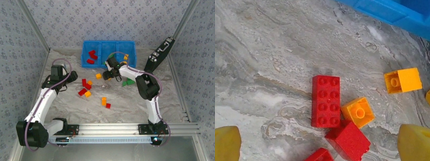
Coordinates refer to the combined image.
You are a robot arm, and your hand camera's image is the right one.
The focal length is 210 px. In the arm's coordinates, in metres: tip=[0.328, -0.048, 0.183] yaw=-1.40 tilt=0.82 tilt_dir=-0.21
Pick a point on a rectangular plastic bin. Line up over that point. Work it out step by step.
Rectangular plastic bin: at (383, 7)
Spot straight below the gripper: (266, 128)
Error right in the picture ≈ 0.141 m
Error up in the picture ≈ 0.160 m
Picture right, in the arm's axes = (cos(yaw), sin(yaw)) = (cos(-1.40), sin(-1.40)) = (0.170, -0.985)
Picture up, in the arm's axes = (-sin(yaw), cos(yaw)) = (0.985, 0.170)
Move = error right × picture right + error up × picture up = 0.141 × (0.170, -0.985) + 0.160 × (0.985, 0.170) = (0.182, -0.112) m
Target = tip + move = (0.328, -0.048) + (0.182, -0.112) = (0.510, -0.160) m
Distance to move = √(0.182² + (-0.112)²) = 0.214 m
Lined up already (within 0.02 m)? 0.214 ≥ 0.02, so no
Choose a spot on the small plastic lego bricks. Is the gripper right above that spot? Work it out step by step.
Small plastic lego bricks: at (325, 101)
Spot straight below the gripper: (266, 128)
Error right in the picture ≈ 0.068 m
Error up in the picture ≈ 0.033 m
Picture right, in the arm's axes = (cos(yaw), sin(yaw)) = (cos(-1.40), sin(-1.40)) = (0.170, -0.985)
Picture up, in the arm's axes = (-sin(yaw), cos(yaw)) = (0.985, 0.170)
Move = error right × picture right + error up × picture up = 0.068 × (0.170, -0.985) + 0.033 × (0.985, 0.170) = (0.044, -0.061) m
Target = tip + move = (0.328, -0.048) + (0.044, -0.061) = (0.372, -0.109) m
Distance to move = √(0.044² + (-0.061)²) = 0.075 m
Lined up (within 0.02 m)? 0.075 ≥ 0.02, so no
